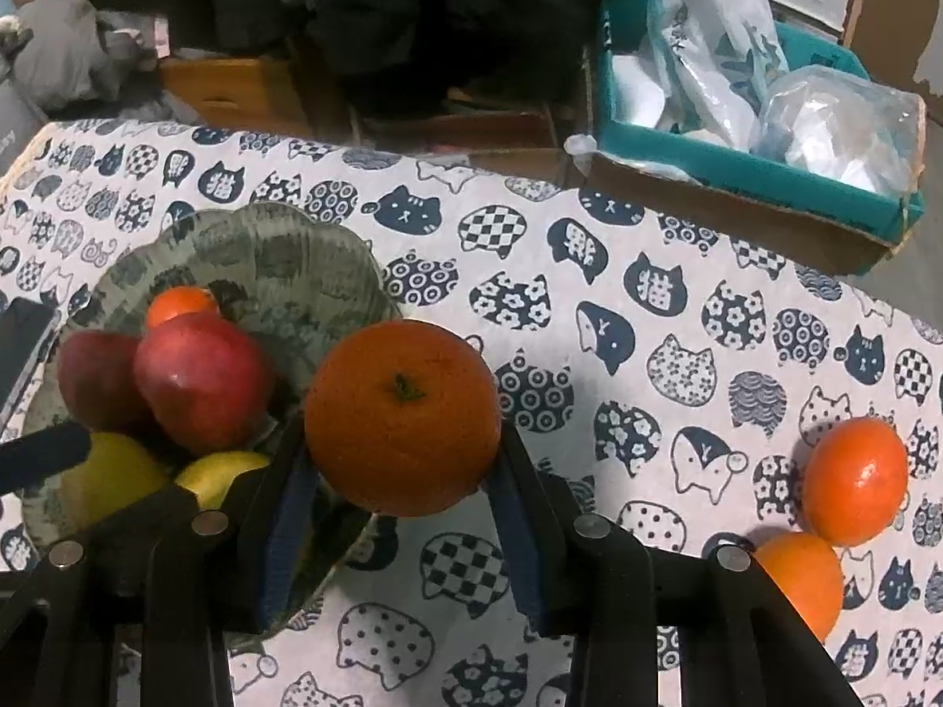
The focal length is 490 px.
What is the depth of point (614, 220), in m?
0.260
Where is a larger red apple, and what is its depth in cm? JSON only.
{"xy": [204, 378], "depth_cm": 20.3}
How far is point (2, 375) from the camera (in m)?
0.300
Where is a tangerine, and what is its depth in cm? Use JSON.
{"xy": [400, 404], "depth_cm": 9.2}
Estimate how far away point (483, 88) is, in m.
0.696
